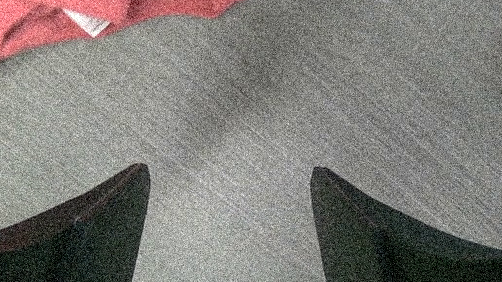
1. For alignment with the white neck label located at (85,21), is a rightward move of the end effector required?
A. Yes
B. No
B. No
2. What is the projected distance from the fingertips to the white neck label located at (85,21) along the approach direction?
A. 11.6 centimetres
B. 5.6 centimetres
A. 11.6 centimetres
